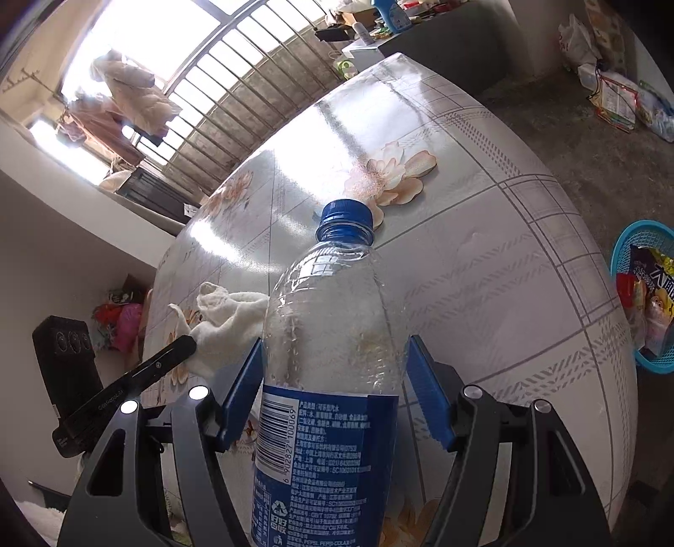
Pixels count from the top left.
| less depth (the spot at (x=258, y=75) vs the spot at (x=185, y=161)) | The spot at (x=258, y=75) |
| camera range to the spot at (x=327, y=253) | 4 in |
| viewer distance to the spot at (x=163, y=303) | 17 in |
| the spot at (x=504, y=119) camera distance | 27 in |
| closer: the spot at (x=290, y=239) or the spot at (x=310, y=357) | The spot at (x=310, y=357) |
